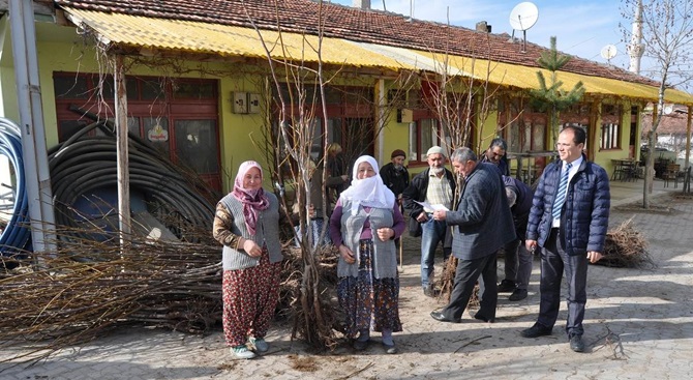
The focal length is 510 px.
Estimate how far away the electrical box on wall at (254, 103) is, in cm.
826.6
